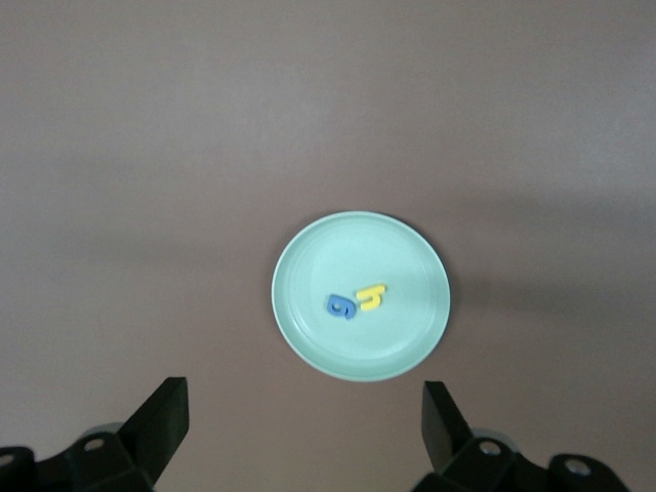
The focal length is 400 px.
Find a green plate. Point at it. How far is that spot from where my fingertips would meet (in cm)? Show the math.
Where the fingertips would meet: at (306, 400), depth ≈ 16.4 cm
Green plate: at (350, 251), depth ≈ 45.3 cm
Forward = object depth - fingertip depth = 45.3 - 16.4 = 28.9 cm
Right of the fingertips ≈ 3.2 cm
Down from the fingertips ≈ -6.1 cm
Total distance = sqrt(forward^2 + right^2 + down^2) = sqrt(28.9^2 + 3.2^2 + (-6.1)^2) = 29.7 cm
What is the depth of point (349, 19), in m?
0.405
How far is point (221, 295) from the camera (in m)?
0.497
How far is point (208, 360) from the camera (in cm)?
52.2
